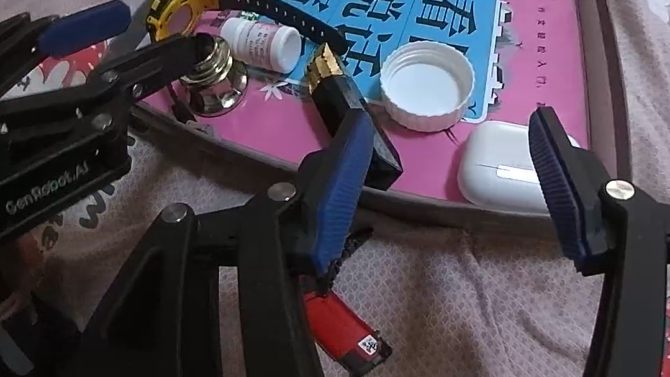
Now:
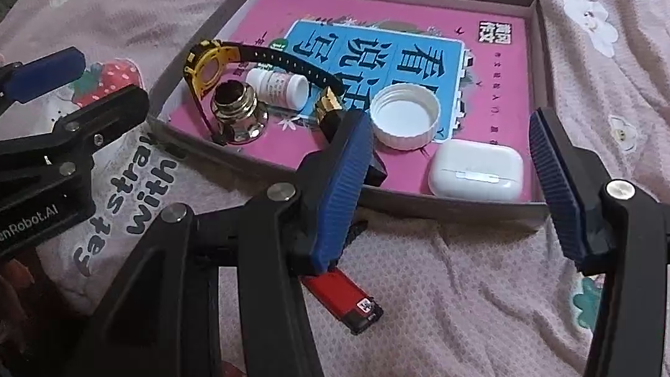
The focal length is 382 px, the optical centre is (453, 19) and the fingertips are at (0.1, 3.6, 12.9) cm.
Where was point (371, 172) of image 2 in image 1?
[380, 167]
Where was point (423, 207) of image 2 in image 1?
[448, 215]
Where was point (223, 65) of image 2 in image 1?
[198, 14]
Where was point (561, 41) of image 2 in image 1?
out of view
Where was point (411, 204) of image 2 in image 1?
[433, 211]
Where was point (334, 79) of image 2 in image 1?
[334, 33]
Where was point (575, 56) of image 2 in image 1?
[630, 18]
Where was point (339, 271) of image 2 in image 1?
[336, 295]
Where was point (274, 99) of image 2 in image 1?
[255, 57]
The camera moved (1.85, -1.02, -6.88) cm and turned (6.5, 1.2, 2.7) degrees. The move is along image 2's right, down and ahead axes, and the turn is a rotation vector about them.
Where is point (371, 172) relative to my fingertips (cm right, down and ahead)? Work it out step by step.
Same point in image 1: (380, 167)
Lens distortion: too large to triangulate
Depth by eye ≈ 21.5 cm
Right of the camera ≈ -5.0 cm
Down from the camera ≈ 9.3 cm
From the fingertips = (right, down, depth) - fingertips = (-5.0, 9.3, 21.5) - (0.1, 3.6, 12.9) = (-5.1, 5.7, 8.6) cm
Between the fingers? no
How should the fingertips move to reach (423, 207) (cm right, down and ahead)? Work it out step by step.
Same point in image 1: (448, 215)
Lens distortion: noticeable, but triangulation still works here
With the camera's turn undone = (448, 215) rotated by (-6.5, -1.2, -2.7) degrees = (450, 274)
Disparity in y = 274 - 207 = 67 px
Pixels from centre = 274 - 19 = 255 px
Depth = (focal length · move down - pixels from centre · move ahead) / disparity = (382 · (-1.02) - 255 · (-6.88)) / 67 = (-389.64 - (-1754.4)) / 67 = 1364.76 / 67 = 20.4 cm
Right of the camera ≈ -1.8 cm
Down from the camera ≈ 11.1 cm
From the fingertips = (right, down, depth) - fingertips = (-1.8, 11.1, 20.4) - (0.1, 3.6, 12.9) = (-1.9, 7.5, 7.5) cm
Between the fingers? no
